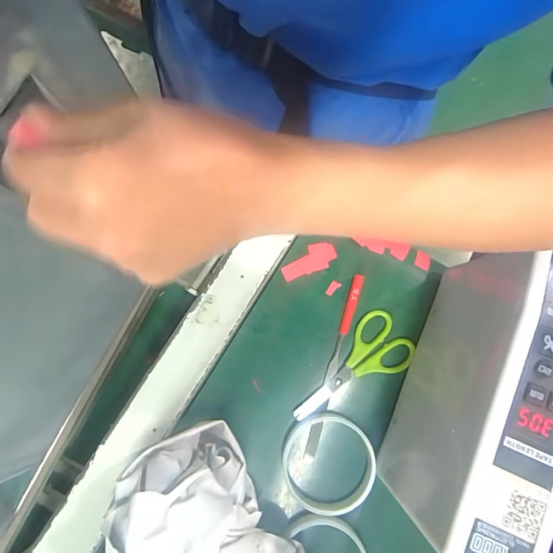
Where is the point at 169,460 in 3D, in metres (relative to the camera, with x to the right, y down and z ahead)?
(-0.085, 0.147, 0.297)

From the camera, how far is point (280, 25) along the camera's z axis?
0.212 metres

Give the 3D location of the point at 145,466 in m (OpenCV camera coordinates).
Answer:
(-0.104, 0.151, 0.297)

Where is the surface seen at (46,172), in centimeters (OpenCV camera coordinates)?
(-8.2, -3.7, 13.4)

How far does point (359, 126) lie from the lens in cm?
31.5

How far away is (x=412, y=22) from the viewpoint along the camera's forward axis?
0.615 ft

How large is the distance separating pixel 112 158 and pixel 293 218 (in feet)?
0.230

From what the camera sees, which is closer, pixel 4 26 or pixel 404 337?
pixel 4 26

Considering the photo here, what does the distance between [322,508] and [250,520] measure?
0.066 metres

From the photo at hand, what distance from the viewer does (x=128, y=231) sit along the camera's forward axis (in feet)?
0.428

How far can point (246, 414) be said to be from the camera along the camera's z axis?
1.179 feet

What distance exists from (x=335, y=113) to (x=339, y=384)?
0.798 ft

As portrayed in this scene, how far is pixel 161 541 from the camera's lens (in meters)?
0.261

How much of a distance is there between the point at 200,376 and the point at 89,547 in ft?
0.575

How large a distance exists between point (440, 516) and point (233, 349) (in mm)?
217

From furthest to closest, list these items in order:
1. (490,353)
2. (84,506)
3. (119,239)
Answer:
(84,506)
(490,353)
(119,239)

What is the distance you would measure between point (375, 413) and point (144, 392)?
0.220 m

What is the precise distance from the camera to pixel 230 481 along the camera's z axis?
30.7 cm

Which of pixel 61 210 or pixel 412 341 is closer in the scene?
pixel 61 210

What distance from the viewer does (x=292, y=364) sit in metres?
0.369

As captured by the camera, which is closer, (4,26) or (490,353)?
(4,26)

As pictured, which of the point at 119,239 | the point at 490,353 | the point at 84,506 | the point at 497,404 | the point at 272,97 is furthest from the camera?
the point at 84,506

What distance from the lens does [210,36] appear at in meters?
0.286
